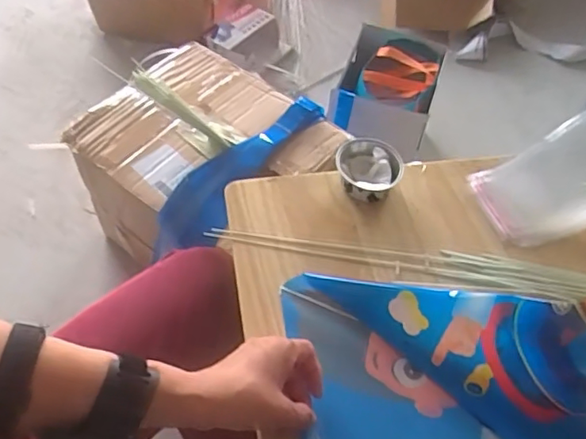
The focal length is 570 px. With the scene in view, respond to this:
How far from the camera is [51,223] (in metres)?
1.323

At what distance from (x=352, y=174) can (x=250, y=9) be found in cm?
114.3

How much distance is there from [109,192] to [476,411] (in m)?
0.775

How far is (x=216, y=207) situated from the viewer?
0.934 metres

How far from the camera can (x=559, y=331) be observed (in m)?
0.530

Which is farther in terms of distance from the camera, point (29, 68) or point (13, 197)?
point (29, 68)

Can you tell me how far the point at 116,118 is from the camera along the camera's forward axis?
1053 mm

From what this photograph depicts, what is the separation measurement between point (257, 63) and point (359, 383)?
1279mm

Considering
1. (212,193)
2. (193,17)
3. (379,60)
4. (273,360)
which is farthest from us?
(193,17)

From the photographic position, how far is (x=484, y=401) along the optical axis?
556 millimetres

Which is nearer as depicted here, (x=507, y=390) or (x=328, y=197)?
(x=507, y=390)

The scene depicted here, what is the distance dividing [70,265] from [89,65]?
63.7 cm

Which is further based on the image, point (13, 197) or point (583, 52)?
point (583, 52)

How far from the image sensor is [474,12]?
5.756 feet

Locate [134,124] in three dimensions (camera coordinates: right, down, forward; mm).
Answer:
(-286, -171, 1049)

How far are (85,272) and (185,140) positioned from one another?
44.9 centimetres

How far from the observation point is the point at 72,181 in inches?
54.67

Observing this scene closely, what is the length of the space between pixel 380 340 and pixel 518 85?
4.633ft

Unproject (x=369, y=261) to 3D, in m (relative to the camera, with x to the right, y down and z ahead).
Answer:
(0.088, 0.048, 0.655)

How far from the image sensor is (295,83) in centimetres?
164.3

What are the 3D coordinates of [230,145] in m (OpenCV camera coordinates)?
(-0.110, -0.131, 1.020)

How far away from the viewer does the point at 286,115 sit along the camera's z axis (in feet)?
3.388

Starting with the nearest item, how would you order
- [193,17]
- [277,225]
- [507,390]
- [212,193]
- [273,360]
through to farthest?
[273,360]
[507,390]
[277,225]
[212,193]
[193,17]
